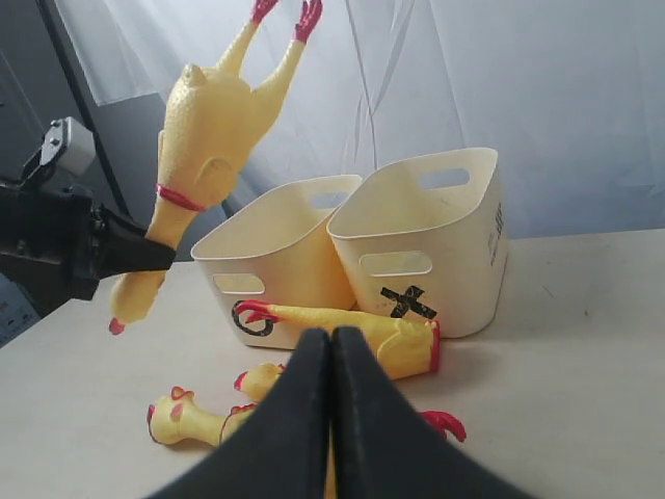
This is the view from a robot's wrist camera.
Seen from the camera, the red feet at (444, 421) lies at a depth of 0.391 m.
With respect to the gripper tips, the lateral displacement of the red feet at (444, 421) is 0.087 m right.
Relative to where the jaws point in the wrist view, the red feet at (444, 421) is 0.201 m down.
